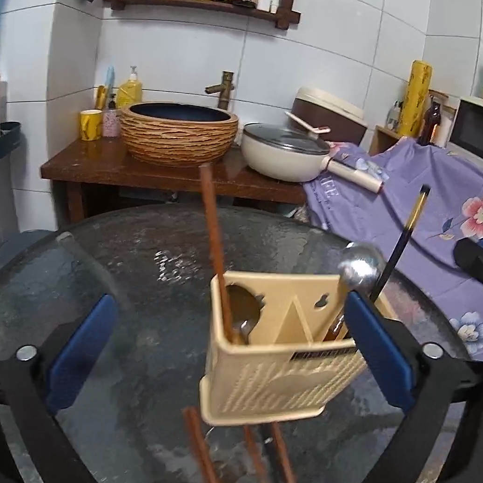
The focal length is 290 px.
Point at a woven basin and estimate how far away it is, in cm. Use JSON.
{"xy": [178, 133], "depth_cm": 73.1}
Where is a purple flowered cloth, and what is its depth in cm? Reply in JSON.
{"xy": [441, 214], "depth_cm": 72.9}
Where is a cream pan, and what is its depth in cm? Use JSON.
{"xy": [285, 154], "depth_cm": 76.8}
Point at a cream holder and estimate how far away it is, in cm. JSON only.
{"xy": [278, 363], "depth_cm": 16.6}
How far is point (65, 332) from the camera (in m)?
0.075
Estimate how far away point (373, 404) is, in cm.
25.7
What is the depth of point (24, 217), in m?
0.823
